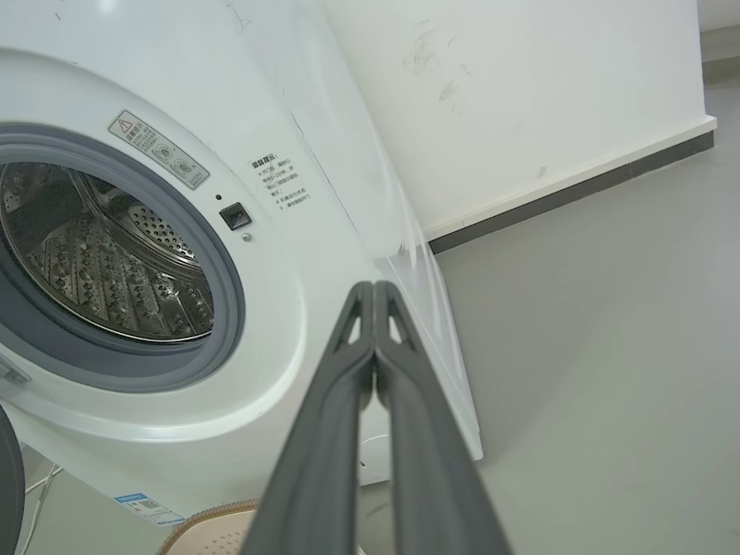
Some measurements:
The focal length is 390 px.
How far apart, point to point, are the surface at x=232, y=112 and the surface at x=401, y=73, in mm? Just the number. 641
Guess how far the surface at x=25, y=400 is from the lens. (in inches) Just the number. 20.6
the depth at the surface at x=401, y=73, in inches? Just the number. 32.5
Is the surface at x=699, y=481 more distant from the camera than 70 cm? no
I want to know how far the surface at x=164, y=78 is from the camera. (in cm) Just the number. 27.9
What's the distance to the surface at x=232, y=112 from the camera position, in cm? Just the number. 29.2
